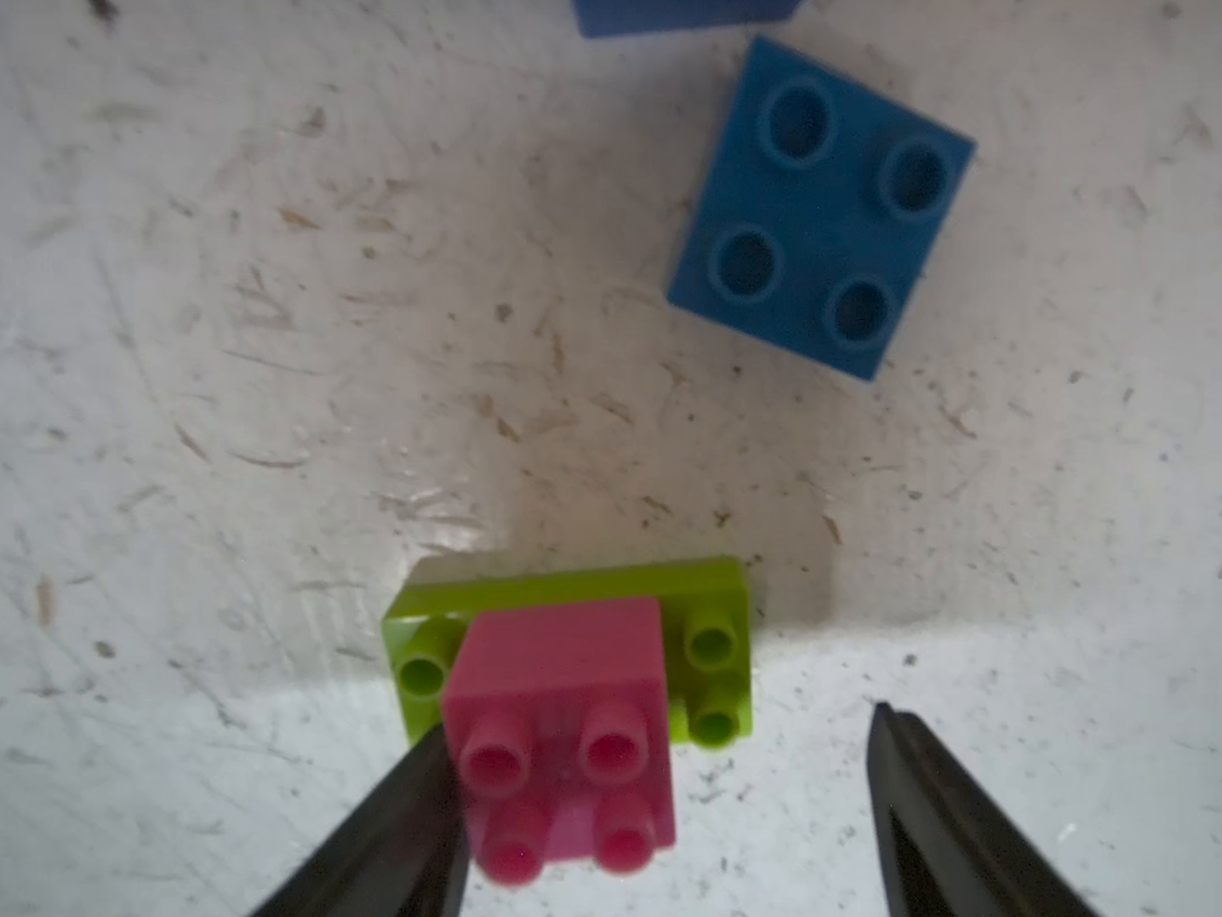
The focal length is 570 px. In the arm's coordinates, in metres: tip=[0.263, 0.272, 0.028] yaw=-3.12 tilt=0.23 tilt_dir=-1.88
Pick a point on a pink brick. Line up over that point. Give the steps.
Pink brick: pixel (561, 691)
Going straight down, the gripper lands at: (669, 756)
Gap right in the picture ~ -0.016 m
Gap up in the picture ~ 0.020 m
Picture right, in the arm's axes = (cos(yaw), sin(yaw)) = (cos(-3.12), sin(-3.12)) = (-1.000, -0.022)
Picture up, in the arm's axes = (-sin(yaw), cos(yaw)) = (0.022, -1.000)
Move = gap right * picture right + gap up * picture up = -0.016 * (-1.000, -0.022) + 0.020 * (0.022, -1.000) = (0.016, -0.020) m
Target = tip + move = (0.263, 0.272) + (0.016, -0.020) = (0.279, 0.252) m
Distance to move = sqrt(0.016**2 + (-0.020)**2) = 0.026 m
Lined up before moving (within 0.02 m)? 0.026 >= 0.02, so no
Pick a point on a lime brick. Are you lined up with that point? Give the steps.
Lime brick: pixel (712, 593)
Going straight down, the gripper lands at: (669, 756)
Gap right in the picture ~ 0.008 m
Gap up in the picture ~ 0.023 m
Picture right, in the arm's axes = (cos(yaw), sin(yaw)) = (cos(-3.12), sin(-3.12)) = (-1.000, -0.022)
Picture up, in the arm's axes = (-sin(yaw), cos(yaw)) = (0.022, -1.000)
Move = gap right * picture right + gap up * picture up = 0.008 * (-1.000, -0.022) + 0.023 * (0.022, -1.000) = (-0.007, -0.023) m
Target = tip + move = (0.263, 0.272) + (-0.007, -0.023) = (0.256, 0.249) m
Distance to move = sqrt((-0.007)**2 + (-0.023)**2) = 0.024 m
Lined up (within 0.02 m)? 0.024 >= 0.02, so no
